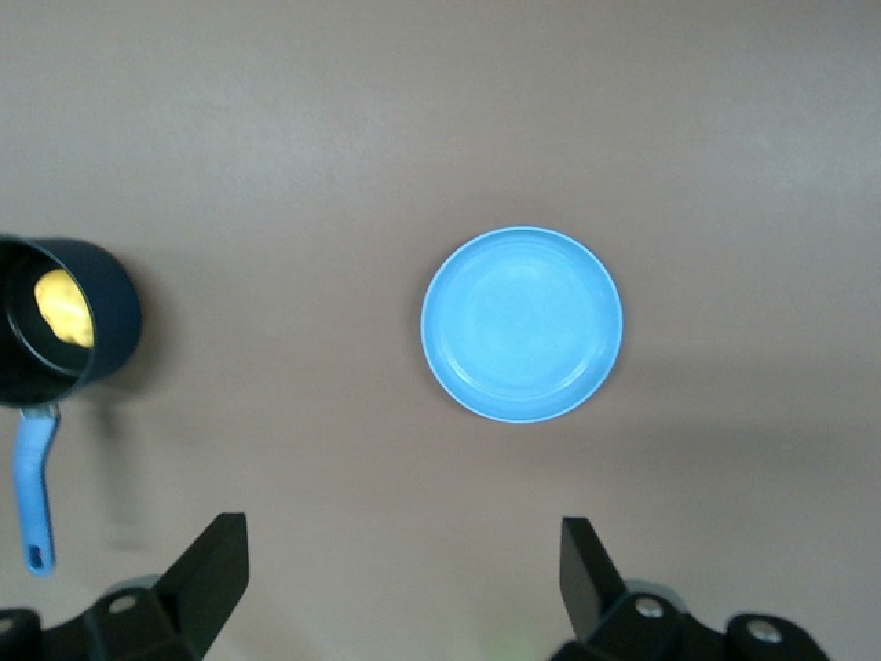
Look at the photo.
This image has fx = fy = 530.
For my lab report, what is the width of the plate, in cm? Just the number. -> 19.8
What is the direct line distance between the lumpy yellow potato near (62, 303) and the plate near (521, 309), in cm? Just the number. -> 48.8
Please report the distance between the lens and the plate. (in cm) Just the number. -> 53.9
